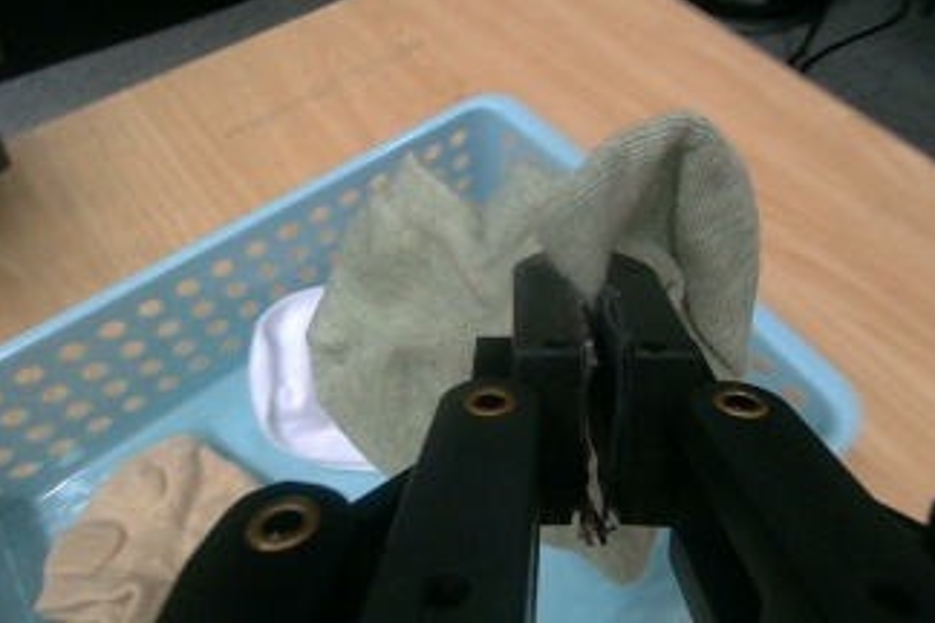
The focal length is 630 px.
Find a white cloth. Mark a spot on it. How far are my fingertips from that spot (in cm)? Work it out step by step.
Where the fingertips would meet: at (565, 313), depth: about 11.2 cm
White cloth: at (298, 425), depth: about 27.0 cm
Ahead = object depth - fingertip depth = 27.0 - 11.2 = 15.8 cm
Right of the fingertips: about -10.2 cm
Down from the fingertips: about 5.8 cm
Straight-line distance = sqrt(ahead^2 + right^2 + down^2) = sqrt(15.8^2 + (-10.2)^2 + 5.8^2) = 19.7 cm
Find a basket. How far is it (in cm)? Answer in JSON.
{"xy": [119, 379], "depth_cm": 25.4}
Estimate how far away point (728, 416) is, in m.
0.069
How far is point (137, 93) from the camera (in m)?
0.411
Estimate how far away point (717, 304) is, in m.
0.131
